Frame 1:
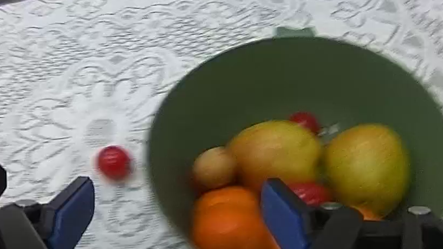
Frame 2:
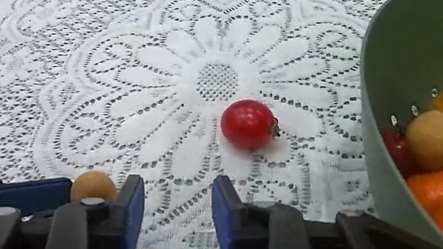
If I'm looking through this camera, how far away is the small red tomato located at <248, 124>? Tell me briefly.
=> Looks like 22.3 cm.
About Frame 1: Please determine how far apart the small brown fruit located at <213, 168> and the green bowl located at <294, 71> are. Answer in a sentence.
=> I'd say 11.0 cm.
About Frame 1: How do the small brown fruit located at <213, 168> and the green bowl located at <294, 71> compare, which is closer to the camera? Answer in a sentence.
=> The small brown fruit is the nearer one.
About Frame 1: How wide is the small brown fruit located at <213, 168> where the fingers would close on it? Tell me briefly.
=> Close to 2.9 cm.
